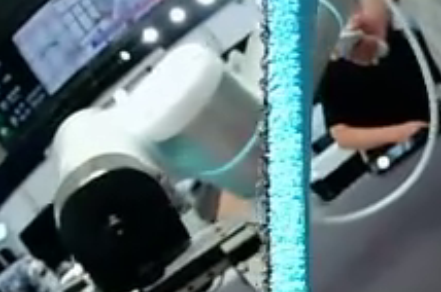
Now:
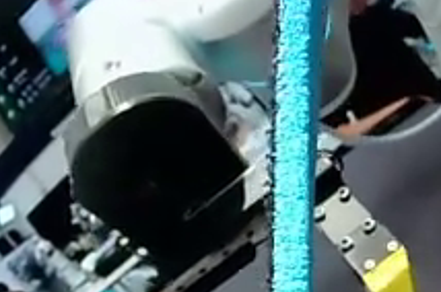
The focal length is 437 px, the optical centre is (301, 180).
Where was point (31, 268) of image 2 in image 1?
[24, 288]
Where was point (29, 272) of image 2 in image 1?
out of view
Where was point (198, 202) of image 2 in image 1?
hidden
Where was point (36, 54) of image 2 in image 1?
[29, 72]
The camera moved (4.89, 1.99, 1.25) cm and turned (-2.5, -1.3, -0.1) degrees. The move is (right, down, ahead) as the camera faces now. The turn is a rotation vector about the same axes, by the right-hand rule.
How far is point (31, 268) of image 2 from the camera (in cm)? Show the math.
Match in image 1: (24, 288)
Lens distortion: too large to triangulate
Depth by eye ≈ 543.2 cm
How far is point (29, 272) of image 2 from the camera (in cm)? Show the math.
Match in image 1: out of view, so can't triangulate
Depth by eye ≈ 540.2 cm
